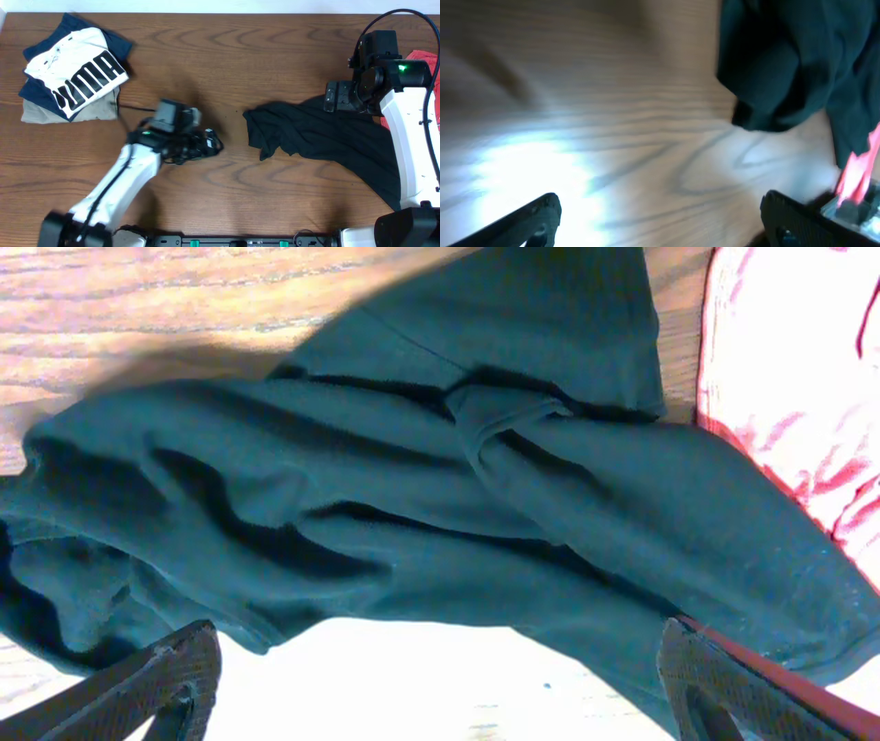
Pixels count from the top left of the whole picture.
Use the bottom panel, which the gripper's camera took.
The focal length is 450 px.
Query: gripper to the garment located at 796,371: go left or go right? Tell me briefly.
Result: Confirmed: right.
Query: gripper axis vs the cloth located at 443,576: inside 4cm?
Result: No
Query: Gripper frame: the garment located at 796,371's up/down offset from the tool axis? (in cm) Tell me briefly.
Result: About 2.7cm up.
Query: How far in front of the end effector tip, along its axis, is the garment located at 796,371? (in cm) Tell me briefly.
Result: 20.2cm.
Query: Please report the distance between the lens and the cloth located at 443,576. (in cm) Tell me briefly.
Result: About 27.9cm from the camera.
